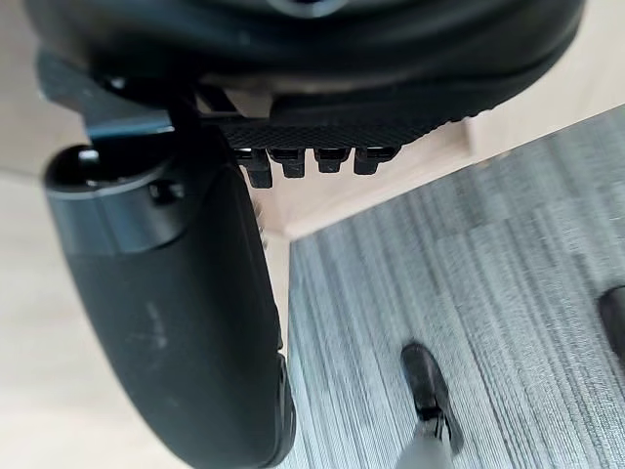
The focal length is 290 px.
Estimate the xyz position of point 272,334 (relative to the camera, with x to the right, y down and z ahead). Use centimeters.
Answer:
(-1.1, 2.4, 7.3)

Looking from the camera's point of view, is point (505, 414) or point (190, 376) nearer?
point (190, 376)

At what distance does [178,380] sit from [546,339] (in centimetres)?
62.9

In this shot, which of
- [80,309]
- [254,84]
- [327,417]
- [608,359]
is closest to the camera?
[254,84]

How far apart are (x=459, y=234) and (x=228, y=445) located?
1.992 feet

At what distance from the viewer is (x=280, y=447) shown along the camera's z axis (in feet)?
0.264

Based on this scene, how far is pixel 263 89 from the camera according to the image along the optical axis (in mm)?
53

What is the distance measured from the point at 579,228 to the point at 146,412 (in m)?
0.647

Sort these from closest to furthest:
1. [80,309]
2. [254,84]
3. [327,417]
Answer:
[254,84]
[80,309]
[327,417]

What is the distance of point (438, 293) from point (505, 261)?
13.4 cm

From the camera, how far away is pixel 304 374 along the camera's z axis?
748mm

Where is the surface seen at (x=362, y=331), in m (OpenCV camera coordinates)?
(0.104, 0.216, 0.677)

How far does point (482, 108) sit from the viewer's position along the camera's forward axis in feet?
0.205

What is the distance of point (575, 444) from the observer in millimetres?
470

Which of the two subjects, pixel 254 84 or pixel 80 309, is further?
pixel 80 309

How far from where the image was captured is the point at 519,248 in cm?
53.9

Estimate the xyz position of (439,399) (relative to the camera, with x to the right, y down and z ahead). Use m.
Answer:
(0.230, 0.303, 0.554)

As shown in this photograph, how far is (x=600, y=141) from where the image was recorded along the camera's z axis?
49.3 centimetres

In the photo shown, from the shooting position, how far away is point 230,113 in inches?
2.33

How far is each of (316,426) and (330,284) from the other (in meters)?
0.340

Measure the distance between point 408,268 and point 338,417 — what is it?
0.384 meters

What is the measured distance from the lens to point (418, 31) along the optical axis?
0.045 metres

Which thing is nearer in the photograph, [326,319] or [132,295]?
[132,295]
